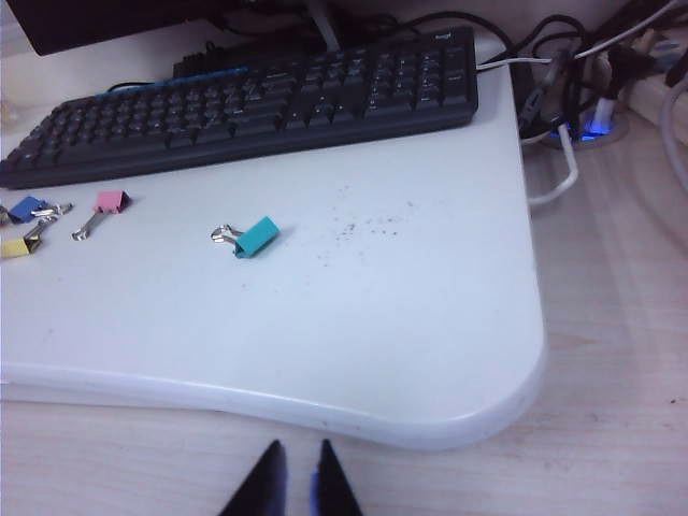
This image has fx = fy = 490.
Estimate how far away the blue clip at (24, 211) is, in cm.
38.6
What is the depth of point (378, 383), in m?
0.196
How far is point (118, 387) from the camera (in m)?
0.235
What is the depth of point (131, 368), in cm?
23.6
